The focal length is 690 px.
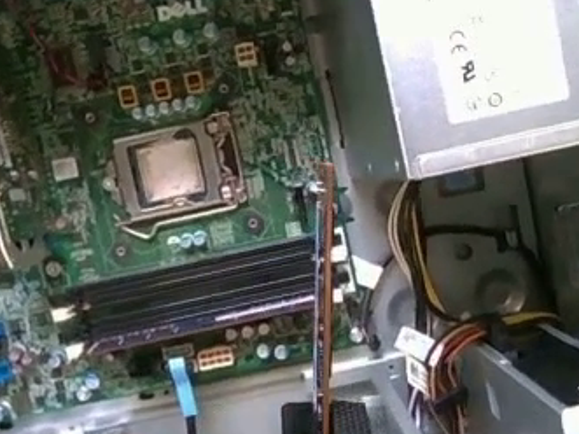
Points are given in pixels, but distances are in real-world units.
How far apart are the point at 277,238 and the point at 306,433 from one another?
0.24 meters

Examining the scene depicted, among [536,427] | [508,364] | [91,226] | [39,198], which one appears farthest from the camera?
[91,226]

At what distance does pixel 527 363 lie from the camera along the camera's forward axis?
307 millimetres

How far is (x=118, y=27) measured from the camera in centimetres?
37.7

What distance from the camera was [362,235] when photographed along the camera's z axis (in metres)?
0.40

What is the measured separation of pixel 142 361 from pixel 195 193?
3.87 inches

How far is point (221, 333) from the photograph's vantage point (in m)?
0.38

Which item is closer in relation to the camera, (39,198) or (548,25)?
(548,25)

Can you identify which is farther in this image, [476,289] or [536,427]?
[476,289]

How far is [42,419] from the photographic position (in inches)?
15.53

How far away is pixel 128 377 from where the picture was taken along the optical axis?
38.6 centimetres

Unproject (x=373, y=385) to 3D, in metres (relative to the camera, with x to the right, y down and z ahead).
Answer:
(0.048, 0.097, 0.396)

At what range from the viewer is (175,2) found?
377 millimetres

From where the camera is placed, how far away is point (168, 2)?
0.38m

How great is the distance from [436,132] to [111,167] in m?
0.20

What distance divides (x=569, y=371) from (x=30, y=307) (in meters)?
0.28

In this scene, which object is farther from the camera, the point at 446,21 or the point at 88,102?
the point at 88,102

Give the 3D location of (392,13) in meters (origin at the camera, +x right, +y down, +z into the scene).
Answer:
(0.035, -0.070, 0.240)

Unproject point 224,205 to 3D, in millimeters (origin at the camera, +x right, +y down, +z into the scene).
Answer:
(-36, -6, 381)

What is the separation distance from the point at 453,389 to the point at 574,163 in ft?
0.46

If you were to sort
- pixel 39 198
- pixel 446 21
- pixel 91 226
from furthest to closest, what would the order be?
pixel 91 226, pixel 39 198, pixel 446 21

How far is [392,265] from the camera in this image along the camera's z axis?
398 millimetres

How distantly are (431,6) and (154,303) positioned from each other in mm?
221
